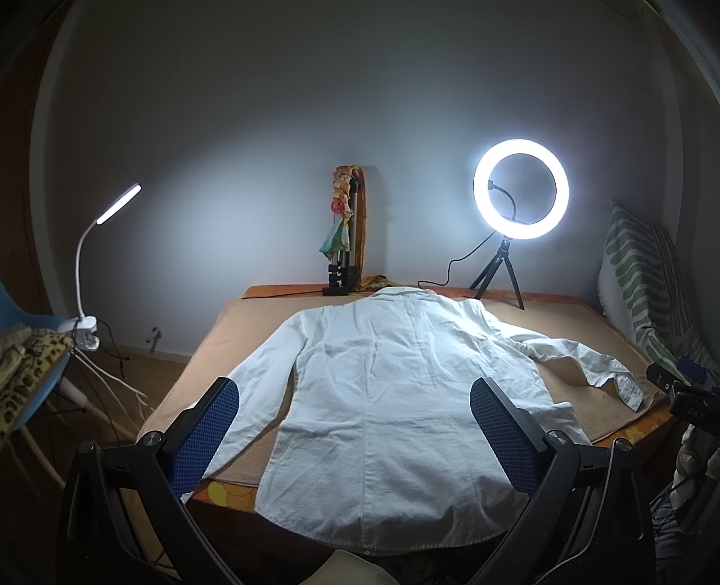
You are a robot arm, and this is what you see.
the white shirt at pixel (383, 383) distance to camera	40.4 cm
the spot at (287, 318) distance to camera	59.6 cm
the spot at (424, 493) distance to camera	23.5 cm
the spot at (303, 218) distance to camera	69.3 cm
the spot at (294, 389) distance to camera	39.3 cm
